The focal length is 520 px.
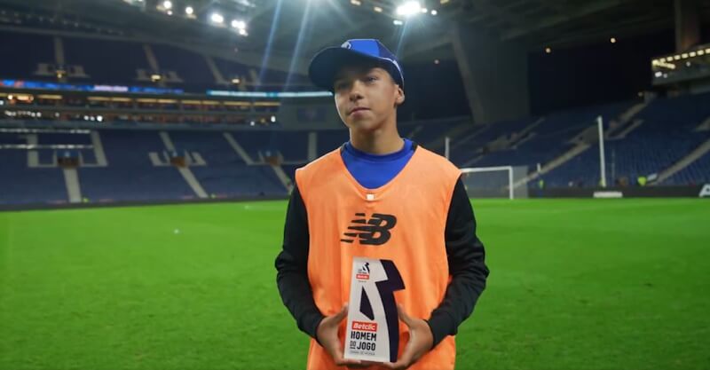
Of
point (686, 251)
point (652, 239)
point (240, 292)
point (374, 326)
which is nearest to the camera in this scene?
point (374, 326)

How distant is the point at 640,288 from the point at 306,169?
526 centimetres

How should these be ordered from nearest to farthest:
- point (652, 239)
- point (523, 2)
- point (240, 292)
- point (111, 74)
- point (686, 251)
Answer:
1. point (240, 292)
2. point (686, 251)
3. point (652, 239)
4. point (523, 2)
5. point (111, 74)

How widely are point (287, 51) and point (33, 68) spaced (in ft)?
78.6

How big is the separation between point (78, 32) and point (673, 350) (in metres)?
60.4

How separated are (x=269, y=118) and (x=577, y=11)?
114 ft

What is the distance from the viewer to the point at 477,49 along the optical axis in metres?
40.3

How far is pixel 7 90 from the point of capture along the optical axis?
4669cm

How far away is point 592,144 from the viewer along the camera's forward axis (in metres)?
35.8

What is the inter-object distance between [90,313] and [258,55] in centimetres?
5411

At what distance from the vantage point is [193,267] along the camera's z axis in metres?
8.43

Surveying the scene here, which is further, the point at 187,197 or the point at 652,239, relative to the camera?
the point at 187,197

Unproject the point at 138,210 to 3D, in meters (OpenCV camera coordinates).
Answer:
(-12.23, 1.46, 29.27)

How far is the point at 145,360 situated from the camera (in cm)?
385

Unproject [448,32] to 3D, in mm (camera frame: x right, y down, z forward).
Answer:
(7178, -11702, 39656)

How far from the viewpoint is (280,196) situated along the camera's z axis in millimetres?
45438

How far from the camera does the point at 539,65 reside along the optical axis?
146ft

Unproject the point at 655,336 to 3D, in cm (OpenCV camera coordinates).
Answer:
(236, 119, 406)

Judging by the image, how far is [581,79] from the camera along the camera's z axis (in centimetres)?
4269

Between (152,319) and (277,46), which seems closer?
(152,319)

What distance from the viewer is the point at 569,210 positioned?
1900cm

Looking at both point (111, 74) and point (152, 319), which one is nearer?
point (152, 319)

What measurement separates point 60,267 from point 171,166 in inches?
1604
